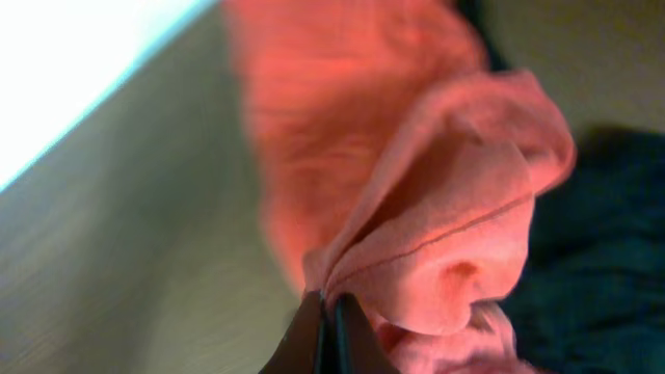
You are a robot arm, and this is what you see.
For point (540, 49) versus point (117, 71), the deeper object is point (117, 71).
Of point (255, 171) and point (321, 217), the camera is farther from point (255, 171).
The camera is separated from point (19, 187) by 48.0 cm.
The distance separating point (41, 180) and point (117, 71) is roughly 19.8 cm.
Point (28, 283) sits 44.6 cm from the camera.
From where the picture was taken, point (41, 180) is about 46.6 cm away.
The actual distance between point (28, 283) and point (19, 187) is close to 13.9 cm.
